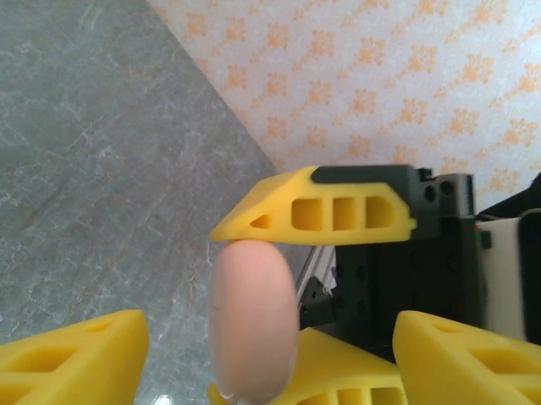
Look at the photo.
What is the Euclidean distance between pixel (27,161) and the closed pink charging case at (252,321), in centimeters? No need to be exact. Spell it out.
thirty-five centimetres
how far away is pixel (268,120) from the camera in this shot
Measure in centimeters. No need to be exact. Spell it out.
seventy-five centimetres
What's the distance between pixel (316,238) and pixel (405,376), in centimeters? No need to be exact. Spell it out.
four centimetres
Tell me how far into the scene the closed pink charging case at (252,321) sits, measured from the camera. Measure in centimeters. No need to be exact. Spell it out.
eight centimetres
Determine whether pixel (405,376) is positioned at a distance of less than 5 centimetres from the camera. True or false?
false
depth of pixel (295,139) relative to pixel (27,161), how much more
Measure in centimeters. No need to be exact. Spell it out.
forty-two centimetres
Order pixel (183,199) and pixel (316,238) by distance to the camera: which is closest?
pixel (316,238)
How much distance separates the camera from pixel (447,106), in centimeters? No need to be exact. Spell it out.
sixty-three centimetres
